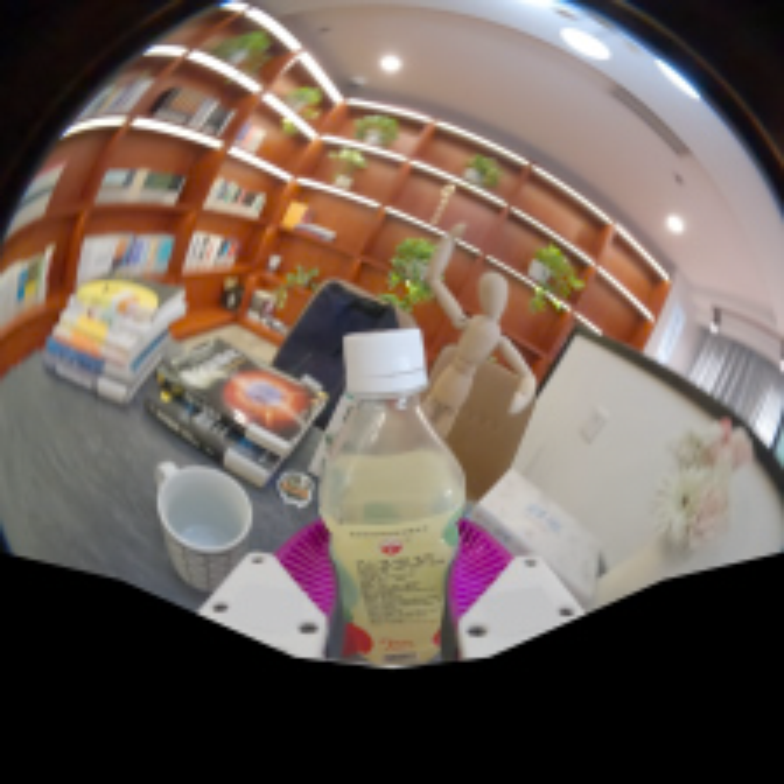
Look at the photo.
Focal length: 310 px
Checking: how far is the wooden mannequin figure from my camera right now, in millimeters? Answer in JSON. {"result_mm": 295}
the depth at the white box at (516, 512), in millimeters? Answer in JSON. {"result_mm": 387}
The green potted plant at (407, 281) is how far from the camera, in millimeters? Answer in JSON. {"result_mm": 2087}
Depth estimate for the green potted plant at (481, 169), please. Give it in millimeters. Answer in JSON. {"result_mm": 1687}
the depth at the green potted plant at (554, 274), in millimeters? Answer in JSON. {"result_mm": 1852}
